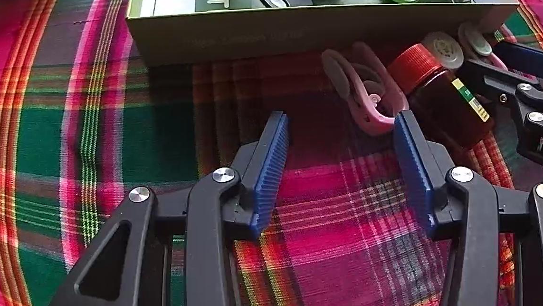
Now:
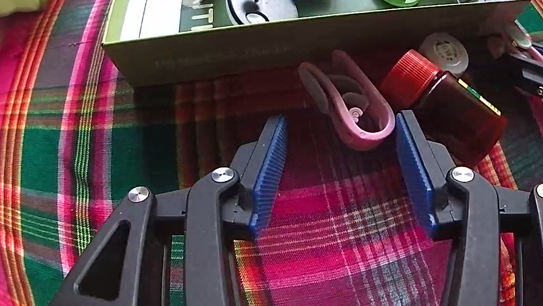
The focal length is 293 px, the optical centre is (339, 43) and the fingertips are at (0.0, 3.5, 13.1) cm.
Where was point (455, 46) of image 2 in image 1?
[452, 44]
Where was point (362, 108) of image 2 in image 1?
[380, 95]
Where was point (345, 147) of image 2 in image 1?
[359, 131]
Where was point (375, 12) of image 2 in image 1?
[386, 5]
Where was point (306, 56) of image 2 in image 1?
[324, 43]
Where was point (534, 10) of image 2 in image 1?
[519, 16]
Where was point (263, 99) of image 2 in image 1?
[280, 82]
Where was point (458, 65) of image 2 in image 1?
[454, 61]
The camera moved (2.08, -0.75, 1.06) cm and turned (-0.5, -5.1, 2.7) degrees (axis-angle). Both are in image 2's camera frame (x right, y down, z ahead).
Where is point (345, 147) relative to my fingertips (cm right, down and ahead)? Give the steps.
Same point in image 1: (359, 131)
Lens distortion: small
With the camera's turn undone = (359, 131) rotated by (0.5, 5.1, -2.7) degrees = (389, 127)
Disparity in x = 389 − 345 = 44 px
Pixels from centre = 389 − 339 = 50 px
Depth = (focal length × move right − pixels from centre × move ahead) ÷ disparity = (293 × 2.08 − 50 × 1.06) ÷ 44 = (609.44 − 53) ÷ 44 = 556.44 ÷ 44 = 12.6 cm
Right of the camera ≈ 0.3 cm
Down from the camera ≈ 4.7 cm
From the fingertips = (right, down, depth) − fingertips = (0.3, 4.7, 12.6) − (0.0, 3.5, 13.1) = (0.3, 1.2, -0.5) cm
Is that point where the fingertips would close? maybe
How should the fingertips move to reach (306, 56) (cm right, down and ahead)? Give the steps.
Same point in image 1: (324, 43)
Lens distortion: small
With the camera's turn undone = (324, 43) rotated by (0.5, 5.1, -2.7) degrees = (350, 41)
Disparity in x = 350 − 306 = 44 px
Pixels from centre = 350 − 339 = 11 px
Depth = (focal length × move right − pixels from centre × move ahead) ÷ disparity = (293 × 2.08 − 11 × 1.06) ÷ 44 = (609.44 − 11.66) ÷ 44 = 597.78 ÷ 44 = 13.6 cm
Right of the camera = (x − centre x) × depth ÷ focal length = (306 − 339) × 13.6 ÷ 293 = -1.5 cm
Down from the camera = (y − centre y) × depth ÷ focal length = (56 − 43) × 13.6 ÷ 293 = 0.6 cm
From the fingertips = (right, down, depth) − fingertips = (-1.5, 0.6, 13.6) − (0.0, 3.5, 13.1) = (-1.5, -2.9, 0.5) cm
Is that point where the fingertips would close? no
